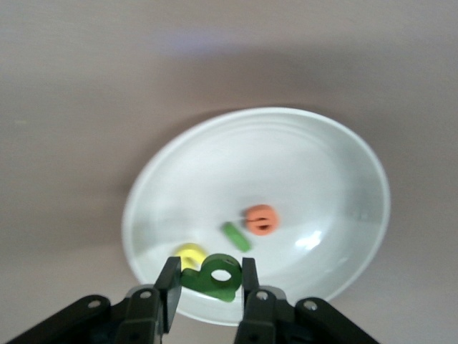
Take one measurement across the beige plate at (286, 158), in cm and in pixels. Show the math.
True span ≈ 19.0 cm
Edge pixels: (134, 184), (388, 219)
Span in pixels = √((388 − 134)² + (219 − 184)²) = 256 px
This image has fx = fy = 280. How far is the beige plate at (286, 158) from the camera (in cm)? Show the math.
Depth = focal length × true span / span in pixels = 280 × 19.0 / 256 = 20.8 cm
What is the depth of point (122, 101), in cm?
18.0
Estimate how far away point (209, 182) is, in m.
0.207
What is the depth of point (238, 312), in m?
0.258
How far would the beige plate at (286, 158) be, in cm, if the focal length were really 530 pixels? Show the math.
Depth = focal length × true span / span in pixels = 530 × 19.0 / 256 = 39.3 cm
